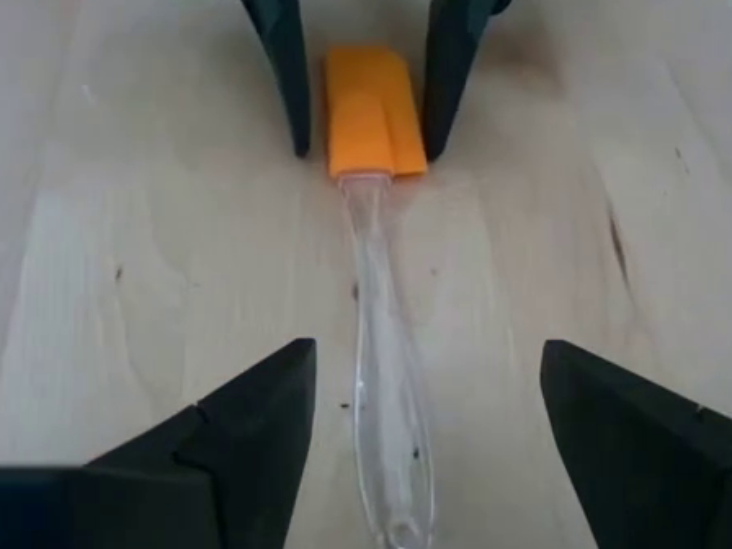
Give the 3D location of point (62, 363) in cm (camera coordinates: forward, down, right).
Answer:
(14.3, 2.4, -8.0)

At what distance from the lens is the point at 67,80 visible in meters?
0.19

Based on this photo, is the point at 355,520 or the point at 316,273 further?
the point at 316,273

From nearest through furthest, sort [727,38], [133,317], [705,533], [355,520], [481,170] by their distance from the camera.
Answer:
[705,533], [355,520], [133,317], [481,170], [727,38]

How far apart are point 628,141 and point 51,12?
0.22m

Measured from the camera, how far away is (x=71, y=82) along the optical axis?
18.8cm

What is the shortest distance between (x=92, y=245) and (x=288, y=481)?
0.11 m

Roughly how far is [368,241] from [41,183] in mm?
104

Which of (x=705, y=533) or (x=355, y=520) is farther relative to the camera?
(x=355, y=520)

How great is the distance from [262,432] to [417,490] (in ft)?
0.25

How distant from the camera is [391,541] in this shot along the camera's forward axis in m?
0.13

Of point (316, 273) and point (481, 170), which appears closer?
point (316, 273)

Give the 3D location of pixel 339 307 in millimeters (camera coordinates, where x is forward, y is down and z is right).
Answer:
(155, 10, -8)

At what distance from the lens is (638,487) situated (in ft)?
0.24

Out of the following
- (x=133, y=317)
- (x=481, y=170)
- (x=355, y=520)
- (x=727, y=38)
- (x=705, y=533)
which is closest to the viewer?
(x=705, y=533)

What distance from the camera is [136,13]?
20.6 cm

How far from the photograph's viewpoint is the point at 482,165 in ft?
0.60

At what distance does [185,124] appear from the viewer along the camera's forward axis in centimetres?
18.3

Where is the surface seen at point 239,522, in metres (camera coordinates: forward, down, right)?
(0.066, 0.031, -0.016)

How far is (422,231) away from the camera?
16.9 centimetres

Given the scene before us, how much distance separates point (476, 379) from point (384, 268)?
0.04m

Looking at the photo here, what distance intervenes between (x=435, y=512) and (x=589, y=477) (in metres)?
0.06

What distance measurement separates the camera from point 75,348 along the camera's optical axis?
146mm
